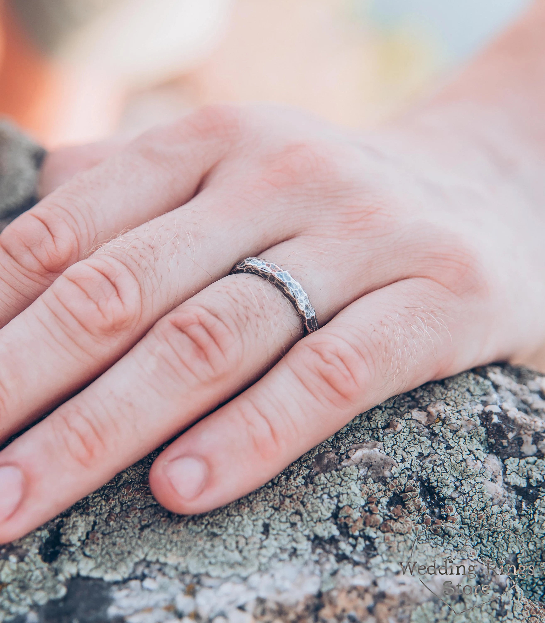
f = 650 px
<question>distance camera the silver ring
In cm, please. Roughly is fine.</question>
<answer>Roughly 13 cm.</answer>
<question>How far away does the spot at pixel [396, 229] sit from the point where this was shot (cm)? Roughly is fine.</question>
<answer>Roughly 14 cm.</answer>
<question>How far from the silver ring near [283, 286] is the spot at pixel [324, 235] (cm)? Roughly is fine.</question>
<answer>Roughly 2 cm.</answer>
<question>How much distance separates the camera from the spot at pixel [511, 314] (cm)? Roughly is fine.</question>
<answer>Roughly 15 cm.</answer>
